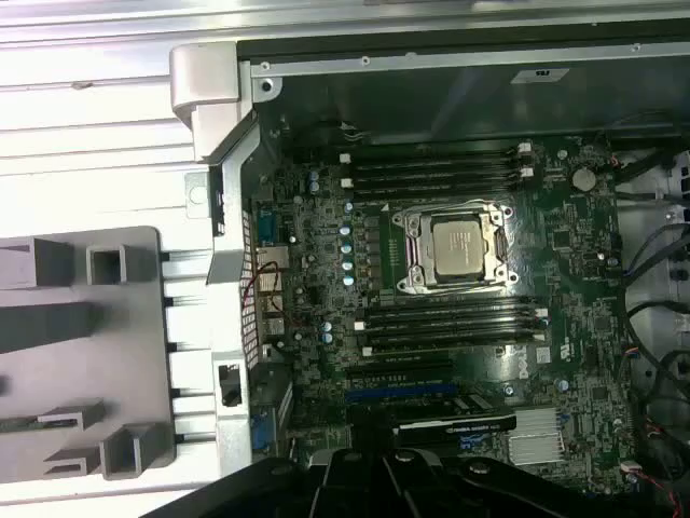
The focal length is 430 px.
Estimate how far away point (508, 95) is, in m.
0.274
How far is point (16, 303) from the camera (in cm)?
36.1
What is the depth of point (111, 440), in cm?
32.9
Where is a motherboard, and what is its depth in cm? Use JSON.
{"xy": [314, 290], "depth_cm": 35.3}
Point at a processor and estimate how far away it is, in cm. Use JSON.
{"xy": [452, 246], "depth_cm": 35.2}
